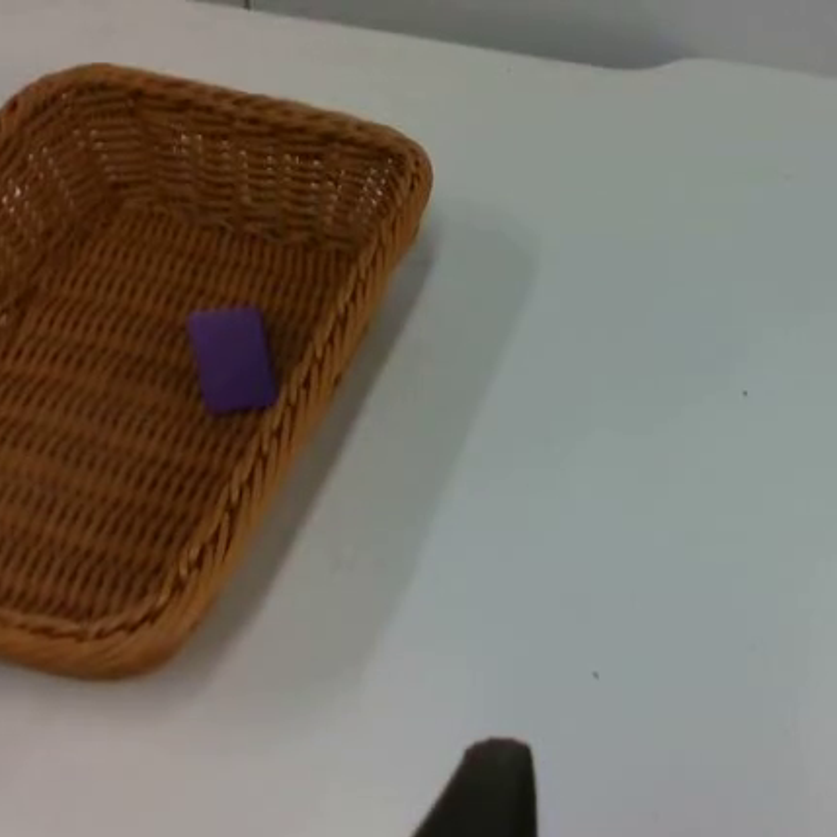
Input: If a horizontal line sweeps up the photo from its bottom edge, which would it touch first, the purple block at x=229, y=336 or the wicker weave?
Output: The purple block
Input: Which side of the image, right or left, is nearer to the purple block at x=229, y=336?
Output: Left
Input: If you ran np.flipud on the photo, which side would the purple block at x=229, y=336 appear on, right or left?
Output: Left
